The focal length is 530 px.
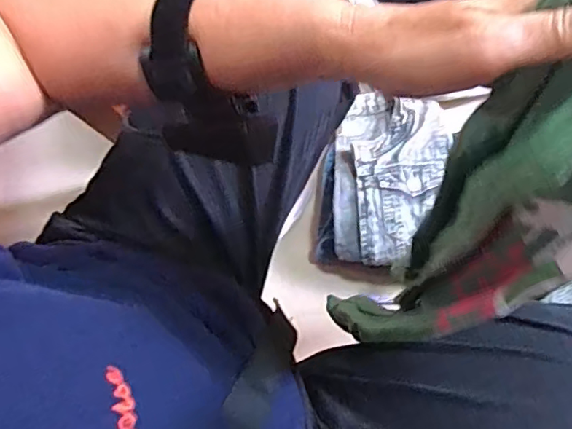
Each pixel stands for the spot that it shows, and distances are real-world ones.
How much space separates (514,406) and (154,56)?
0.362m

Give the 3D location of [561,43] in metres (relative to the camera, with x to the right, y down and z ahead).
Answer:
(0.113, -0.070, 0.199)

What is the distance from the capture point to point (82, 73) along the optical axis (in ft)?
1.053

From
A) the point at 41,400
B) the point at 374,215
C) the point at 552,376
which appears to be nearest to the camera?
the point at 41,400

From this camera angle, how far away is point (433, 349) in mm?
461

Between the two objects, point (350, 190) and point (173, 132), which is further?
point (350, 190)

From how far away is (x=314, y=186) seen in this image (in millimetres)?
814

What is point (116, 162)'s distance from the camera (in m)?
0.501

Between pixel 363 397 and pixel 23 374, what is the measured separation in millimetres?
283

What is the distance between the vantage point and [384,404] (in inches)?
17.74

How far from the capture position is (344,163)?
793mm

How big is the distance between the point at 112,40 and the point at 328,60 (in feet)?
0.405

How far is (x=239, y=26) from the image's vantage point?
10.75 inches

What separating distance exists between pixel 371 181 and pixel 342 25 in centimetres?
51.6

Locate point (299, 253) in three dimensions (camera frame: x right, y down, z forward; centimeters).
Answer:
(2.5, 5.7, 80.5)

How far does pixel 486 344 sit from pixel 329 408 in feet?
0.469

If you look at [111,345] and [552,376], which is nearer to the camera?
[111,345]

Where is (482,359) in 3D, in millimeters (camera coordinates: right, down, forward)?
(166, 121, 437)

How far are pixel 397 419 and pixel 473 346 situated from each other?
0.286 ft

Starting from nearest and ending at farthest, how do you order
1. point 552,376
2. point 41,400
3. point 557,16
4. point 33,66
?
point 557,16
point 41,400
point 33,66
point 552,376

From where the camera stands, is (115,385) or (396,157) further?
(396,157)

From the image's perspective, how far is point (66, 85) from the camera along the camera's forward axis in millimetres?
329

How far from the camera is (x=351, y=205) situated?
75.0 centimetres
